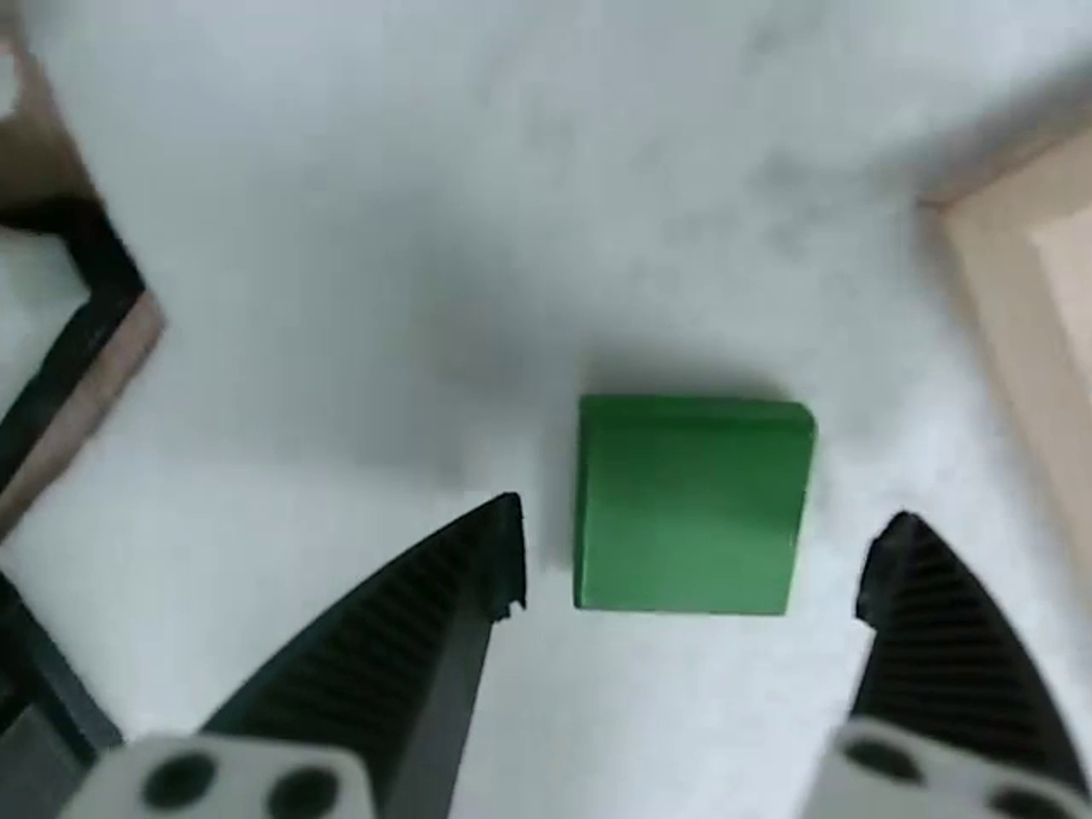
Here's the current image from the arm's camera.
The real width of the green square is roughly 35 mm.
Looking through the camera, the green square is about 118 mm away.
